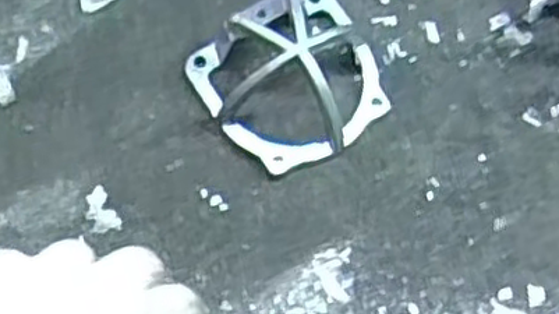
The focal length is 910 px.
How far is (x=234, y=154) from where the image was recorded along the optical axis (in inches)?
16.94

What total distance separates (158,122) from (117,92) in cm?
2.4

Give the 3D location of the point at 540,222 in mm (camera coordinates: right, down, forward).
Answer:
(121, 30, 424)

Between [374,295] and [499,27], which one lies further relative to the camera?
[499,27]

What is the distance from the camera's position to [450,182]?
1.426 feet

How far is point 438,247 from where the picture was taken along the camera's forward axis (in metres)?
0.425

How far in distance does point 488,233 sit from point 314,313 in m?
0.089

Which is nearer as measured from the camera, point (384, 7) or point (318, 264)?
point (318, 264)

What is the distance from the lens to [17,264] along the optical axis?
338 mm

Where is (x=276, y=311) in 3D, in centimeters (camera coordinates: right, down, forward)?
(-0.1, 7.0, 41.0)

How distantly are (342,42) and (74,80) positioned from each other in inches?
5.13

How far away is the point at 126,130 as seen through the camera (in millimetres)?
427

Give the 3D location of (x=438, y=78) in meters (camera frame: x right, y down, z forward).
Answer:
(0.078, -0.038, 0.449)

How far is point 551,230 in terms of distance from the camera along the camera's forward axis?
42.4cm

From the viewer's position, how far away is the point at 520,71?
450 mm

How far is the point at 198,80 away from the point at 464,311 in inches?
6.47

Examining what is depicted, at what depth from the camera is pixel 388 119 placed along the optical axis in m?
0.439

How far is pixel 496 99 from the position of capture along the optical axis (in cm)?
44.2

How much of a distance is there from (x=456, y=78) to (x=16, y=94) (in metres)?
0.213

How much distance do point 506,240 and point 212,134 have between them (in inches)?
5.73
